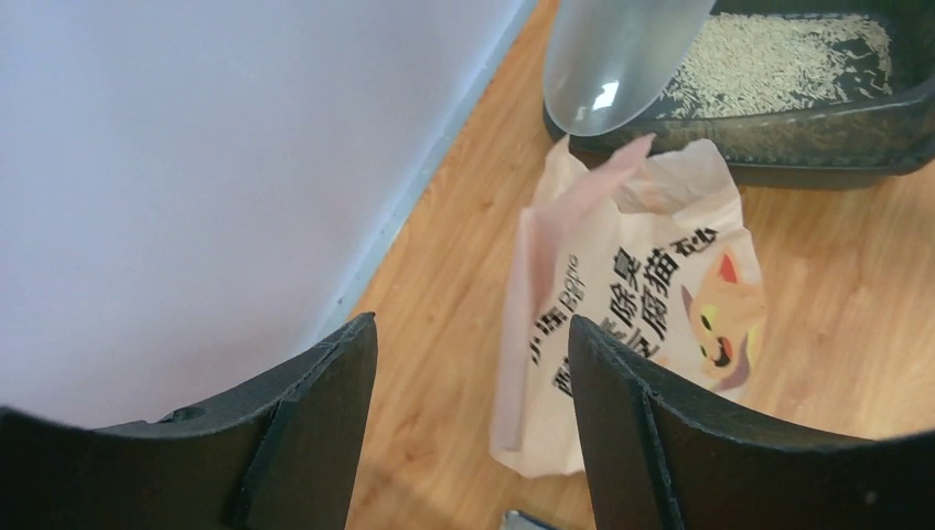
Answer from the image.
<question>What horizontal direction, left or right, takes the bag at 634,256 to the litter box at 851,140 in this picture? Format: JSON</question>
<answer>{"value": "right"}</answer>
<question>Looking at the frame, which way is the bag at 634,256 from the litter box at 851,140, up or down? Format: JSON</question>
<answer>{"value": "down"}</answer>
